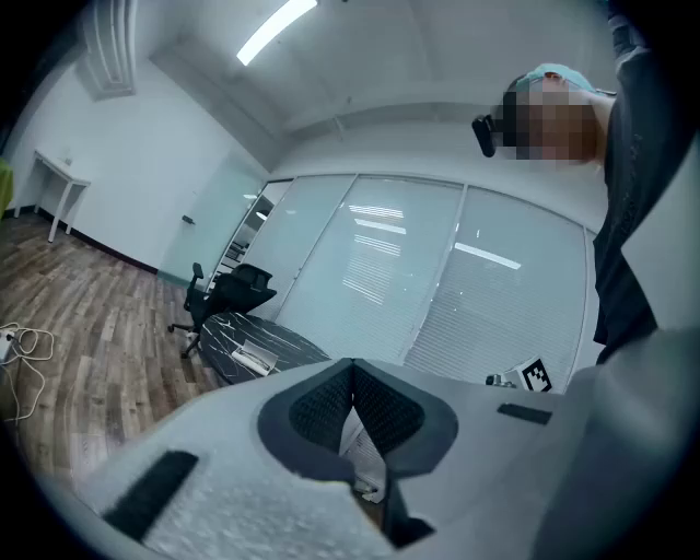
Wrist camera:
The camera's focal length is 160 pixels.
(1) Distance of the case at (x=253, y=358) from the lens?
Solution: ~58.5 cm
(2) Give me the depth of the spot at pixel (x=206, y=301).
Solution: ~108.0 cm
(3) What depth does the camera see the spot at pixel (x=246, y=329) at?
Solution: ~80.5 cm
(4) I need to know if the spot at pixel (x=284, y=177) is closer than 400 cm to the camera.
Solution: yep
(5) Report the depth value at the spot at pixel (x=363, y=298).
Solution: ~116.0 cm
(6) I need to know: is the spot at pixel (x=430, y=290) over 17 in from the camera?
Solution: yep
